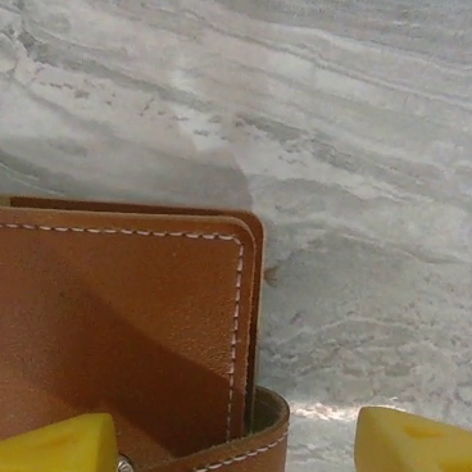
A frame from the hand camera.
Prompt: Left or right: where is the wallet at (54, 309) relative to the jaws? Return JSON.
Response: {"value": "left"}

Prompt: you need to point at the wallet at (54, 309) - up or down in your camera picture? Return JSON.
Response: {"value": "up"}

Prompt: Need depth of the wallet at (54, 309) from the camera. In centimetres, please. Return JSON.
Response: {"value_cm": 9.4}

